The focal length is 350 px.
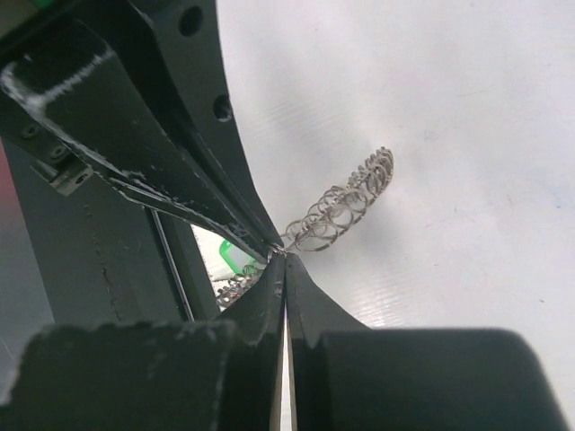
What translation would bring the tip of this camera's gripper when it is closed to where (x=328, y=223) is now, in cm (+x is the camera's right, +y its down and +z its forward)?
(3.6, -1.5, 15.8)

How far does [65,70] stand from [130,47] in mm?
21

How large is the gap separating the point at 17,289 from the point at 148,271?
0.478 feet

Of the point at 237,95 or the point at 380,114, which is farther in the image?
the point at 237,95

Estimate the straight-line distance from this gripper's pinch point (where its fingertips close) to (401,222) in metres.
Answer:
0.178

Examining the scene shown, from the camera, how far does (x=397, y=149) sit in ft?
0.987

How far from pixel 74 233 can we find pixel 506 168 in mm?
400

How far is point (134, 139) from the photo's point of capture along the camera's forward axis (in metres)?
0.094

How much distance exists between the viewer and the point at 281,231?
314 mm

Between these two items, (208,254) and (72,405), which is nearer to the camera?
(72,405)

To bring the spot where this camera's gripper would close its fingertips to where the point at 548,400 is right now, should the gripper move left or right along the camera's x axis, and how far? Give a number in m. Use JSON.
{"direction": "right", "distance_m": 0.024}

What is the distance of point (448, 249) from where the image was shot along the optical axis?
29.1cm

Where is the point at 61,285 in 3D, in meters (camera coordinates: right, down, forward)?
(-0.225, 0.064, 0.345)

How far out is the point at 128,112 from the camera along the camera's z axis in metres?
0.088

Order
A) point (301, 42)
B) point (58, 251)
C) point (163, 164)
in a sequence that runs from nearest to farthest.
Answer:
point (163, 164), point (301, 42), point (58, 251)

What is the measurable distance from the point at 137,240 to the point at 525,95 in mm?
365

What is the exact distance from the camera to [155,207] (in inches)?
6.57

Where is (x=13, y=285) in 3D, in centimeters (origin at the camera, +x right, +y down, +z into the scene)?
(-28.1, 6.6, 35.4)

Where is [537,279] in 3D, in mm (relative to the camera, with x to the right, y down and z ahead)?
(201, 48, 280)

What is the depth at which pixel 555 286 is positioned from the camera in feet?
0.912

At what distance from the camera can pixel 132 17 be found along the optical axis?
0.082 meters

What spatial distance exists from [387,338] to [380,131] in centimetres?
29.4

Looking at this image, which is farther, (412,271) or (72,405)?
(412,271)

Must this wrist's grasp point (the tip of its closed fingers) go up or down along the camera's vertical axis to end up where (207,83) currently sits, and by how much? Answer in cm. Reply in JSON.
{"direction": "up", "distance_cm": 5.8}

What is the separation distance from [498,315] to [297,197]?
7.59 inches

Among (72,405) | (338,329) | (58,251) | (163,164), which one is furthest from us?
(58,251)

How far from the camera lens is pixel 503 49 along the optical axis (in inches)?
11.43
